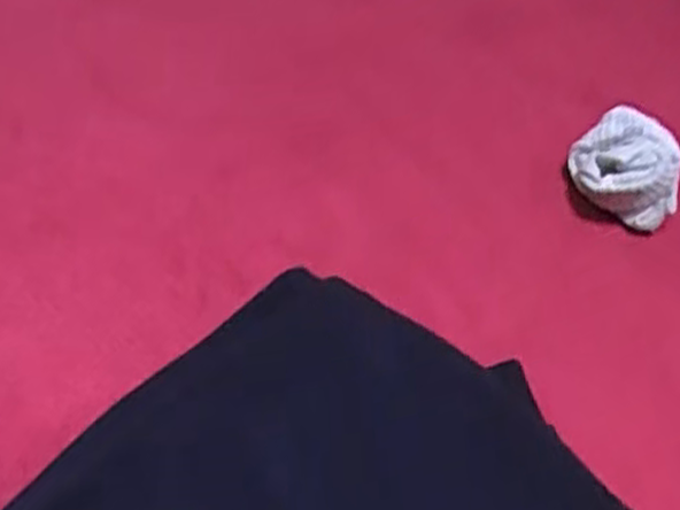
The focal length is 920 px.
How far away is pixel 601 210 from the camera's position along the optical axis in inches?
22.14

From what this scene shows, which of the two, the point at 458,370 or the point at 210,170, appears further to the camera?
the point at 210,170

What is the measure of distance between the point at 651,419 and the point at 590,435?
0.124 ft

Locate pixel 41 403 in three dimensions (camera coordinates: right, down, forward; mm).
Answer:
(-150, 75, 461)

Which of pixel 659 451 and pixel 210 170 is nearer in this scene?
pixel 659 451

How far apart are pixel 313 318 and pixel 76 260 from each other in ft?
0.465

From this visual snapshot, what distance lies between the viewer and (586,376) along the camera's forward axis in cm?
48.0

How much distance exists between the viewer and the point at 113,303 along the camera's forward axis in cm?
48.8

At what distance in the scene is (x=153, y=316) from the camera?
0.488m

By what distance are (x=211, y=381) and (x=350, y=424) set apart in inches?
2.66

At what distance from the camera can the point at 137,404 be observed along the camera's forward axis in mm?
418

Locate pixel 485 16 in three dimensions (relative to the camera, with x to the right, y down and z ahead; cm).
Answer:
(10.7, -17.6, 68.3)

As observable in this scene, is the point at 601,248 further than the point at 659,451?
Yes

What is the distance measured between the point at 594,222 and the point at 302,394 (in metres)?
0.239

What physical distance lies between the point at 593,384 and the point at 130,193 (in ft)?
0.930

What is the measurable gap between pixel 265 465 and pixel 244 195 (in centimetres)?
19.7

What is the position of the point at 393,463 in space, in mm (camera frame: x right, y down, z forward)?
(24, 93, 413)

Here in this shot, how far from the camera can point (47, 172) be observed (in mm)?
552

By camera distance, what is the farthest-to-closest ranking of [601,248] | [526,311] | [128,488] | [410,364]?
[601,248] → [526,311] → [410,364] → [128,488]

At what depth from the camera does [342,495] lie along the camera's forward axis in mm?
403

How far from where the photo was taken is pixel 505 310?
488mm

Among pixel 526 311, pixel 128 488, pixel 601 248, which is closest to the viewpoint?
pixel 128 488

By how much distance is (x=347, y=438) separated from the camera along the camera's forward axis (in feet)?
1.348
